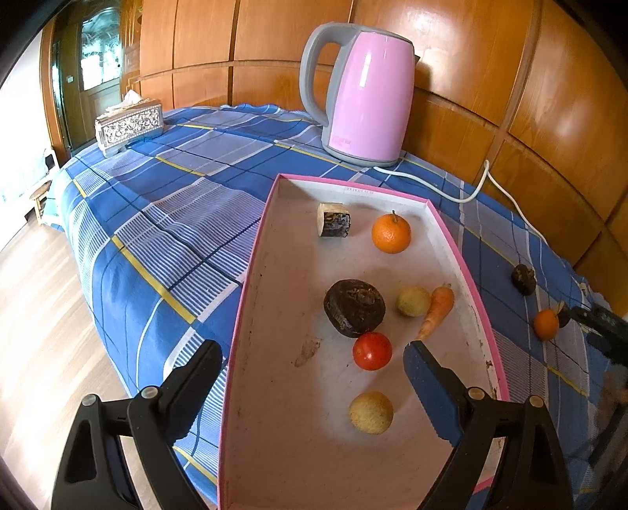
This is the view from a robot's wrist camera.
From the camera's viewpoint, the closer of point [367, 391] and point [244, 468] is point [244, 468].
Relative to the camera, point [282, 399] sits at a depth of 13.4 cm.
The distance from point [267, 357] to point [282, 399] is 3.0 cm.
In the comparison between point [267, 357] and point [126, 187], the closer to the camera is point [267, 357].
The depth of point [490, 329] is 15.3 cm.
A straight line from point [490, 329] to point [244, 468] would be 20.2 cm long.
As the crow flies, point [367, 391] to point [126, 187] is 39.7 cm.
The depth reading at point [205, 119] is 50.0 cm.
